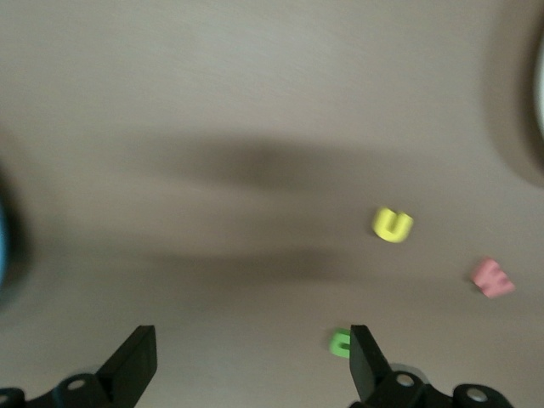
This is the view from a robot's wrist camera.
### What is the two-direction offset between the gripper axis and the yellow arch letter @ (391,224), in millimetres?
Right by 103 millimetres and up by 40 millimetres.

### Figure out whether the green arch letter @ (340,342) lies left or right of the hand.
Right.

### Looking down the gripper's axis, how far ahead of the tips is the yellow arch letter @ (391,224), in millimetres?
101 millimetres.

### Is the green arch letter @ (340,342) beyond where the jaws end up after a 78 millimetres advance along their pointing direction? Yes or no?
Yes.

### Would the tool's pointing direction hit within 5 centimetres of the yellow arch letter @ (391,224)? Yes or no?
No.

